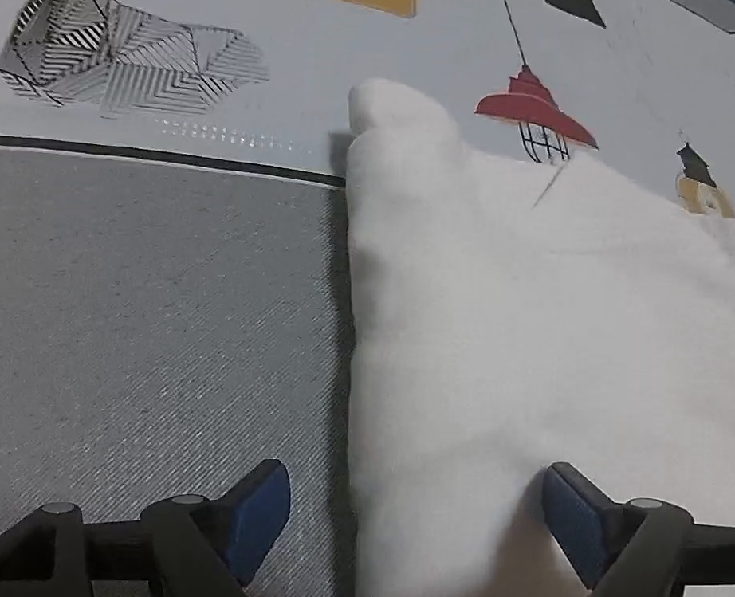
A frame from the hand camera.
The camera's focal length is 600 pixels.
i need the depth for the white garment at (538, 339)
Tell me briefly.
Close to 19.3 cm.
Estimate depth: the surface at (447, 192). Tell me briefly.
Its depth is about 20.5 cm.
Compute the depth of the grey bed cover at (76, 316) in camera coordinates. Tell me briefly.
Depth: 18.0 cm.
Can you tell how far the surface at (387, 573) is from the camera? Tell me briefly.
The camera is 15.1 cm from the surface at (387, 573).
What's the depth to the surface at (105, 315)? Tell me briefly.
Somewhere near 18.3 cm.
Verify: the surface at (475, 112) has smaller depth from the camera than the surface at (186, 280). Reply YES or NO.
NO
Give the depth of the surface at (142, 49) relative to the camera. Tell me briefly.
Close to 23.5 cm.
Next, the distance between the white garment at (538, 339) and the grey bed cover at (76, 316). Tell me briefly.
Looks like 15.4 cm.
